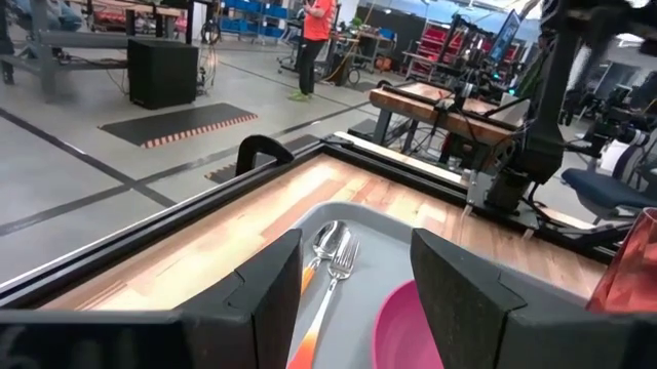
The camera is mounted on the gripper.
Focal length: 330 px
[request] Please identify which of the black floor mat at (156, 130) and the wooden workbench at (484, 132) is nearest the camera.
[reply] wooden workbench
